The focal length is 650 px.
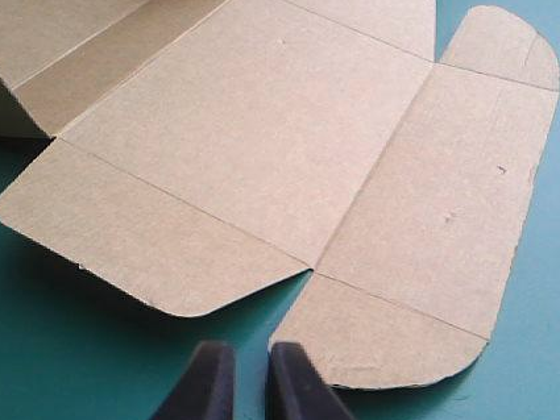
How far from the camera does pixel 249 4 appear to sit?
45.9 centimetres

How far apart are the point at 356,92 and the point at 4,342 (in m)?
0.26

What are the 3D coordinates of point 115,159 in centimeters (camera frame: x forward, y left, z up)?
(32.4, 8.3, 2.5)

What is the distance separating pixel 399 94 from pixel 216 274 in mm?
206

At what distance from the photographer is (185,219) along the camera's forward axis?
0.30m

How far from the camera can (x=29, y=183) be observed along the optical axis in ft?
0.96

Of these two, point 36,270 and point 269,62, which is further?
point 269,62

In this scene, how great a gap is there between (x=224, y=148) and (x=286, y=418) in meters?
0.27

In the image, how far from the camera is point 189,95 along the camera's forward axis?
0.38 metres

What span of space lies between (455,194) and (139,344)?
0.19 metres

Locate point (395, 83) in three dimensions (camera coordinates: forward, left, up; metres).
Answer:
(0.433, -0.076, 0.083)

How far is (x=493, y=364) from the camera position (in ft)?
0.94

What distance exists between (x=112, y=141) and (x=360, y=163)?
0.14m

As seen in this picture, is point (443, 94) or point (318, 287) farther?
point (443, 94)

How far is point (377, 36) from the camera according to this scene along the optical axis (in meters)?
0.47

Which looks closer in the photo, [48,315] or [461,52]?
[48,315]

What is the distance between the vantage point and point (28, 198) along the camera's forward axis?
0.29 meters

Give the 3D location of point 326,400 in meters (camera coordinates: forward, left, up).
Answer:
(0.095, -0.007, -0.028)

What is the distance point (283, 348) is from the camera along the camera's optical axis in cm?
11.5

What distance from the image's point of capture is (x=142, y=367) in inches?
10.36

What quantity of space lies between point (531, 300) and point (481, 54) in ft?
0.74
